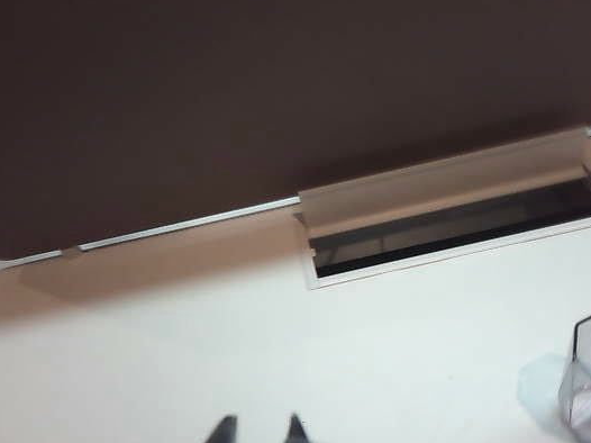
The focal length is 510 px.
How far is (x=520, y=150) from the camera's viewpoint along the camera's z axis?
0.64 meters

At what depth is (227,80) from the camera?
0.55 meters

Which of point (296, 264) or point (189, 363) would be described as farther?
point (296, 264)

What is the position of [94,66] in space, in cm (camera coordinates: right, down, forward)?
(-19.8, -15.3, 51.6)

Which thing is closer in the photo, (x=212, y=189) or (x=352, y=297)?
(x=352, y=297)

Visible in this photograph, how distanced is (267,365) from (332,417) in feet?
0.29

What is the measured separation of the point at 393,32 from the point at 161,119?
267 mm

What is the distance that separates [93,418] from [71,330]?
0.431ft

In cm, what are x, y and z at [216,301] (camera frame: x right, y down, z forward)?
(-9.3, 9.5, 60.2)

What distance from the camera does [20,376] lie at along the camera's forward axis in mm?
574

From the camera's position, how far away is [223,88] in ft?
1.81

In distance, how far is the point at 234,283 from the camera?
2.030 ft

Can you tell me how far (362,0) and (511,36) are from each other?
0.591 ft

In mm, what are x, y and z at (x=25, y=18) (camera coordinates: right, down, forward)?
(-244, -183, 474)

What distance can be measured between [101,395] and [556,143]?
61.3 centimetres

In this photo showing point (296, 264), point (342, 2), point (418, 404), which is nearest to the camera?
point (418, 404)

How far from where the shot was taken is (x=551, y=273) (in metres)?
0.55

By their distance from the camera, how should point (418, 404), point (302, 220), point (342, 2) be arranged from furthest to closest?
point (302, 220), point (342, 2), point (418, 404)

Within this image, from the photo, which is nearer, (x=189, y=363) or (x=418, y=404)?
(x=418, y=404)

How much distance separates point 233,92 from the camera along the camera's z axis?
0.56 m

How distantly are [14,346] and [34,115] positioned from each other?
270 mm

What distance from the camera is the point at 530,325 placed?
0.51 metres

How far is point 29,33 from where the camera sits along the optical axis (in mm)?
485
